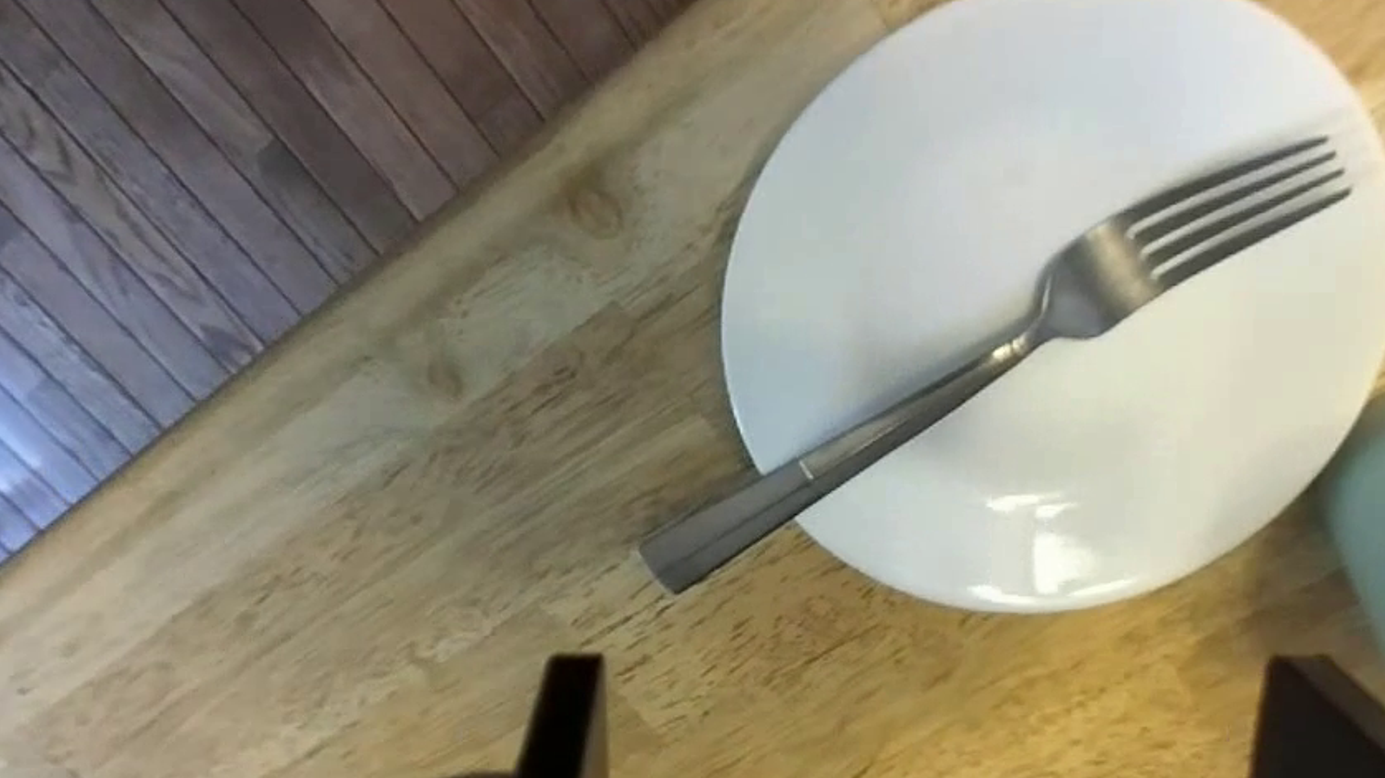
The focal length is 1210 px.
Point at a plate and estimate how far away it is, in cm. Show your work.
Location: (964, 215)
Edge pixels: (924, 15), (1200, 566)
Size in the image = sqrt((1200 - 924)^2 + (566 - 15)^2) = 616 px
Physical size: about 17.0 cm
Distance from the camera = focal length * physical size / size in the image = 1210 * 17.0 / 616 = 33.4 cm
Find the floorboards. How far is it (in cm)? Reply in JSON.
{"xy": [90, 199], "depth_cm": 133.5}
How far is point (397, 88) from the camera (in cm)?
125.6
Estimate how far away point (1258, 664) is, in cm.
38.2
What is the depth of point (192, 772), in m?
0.44
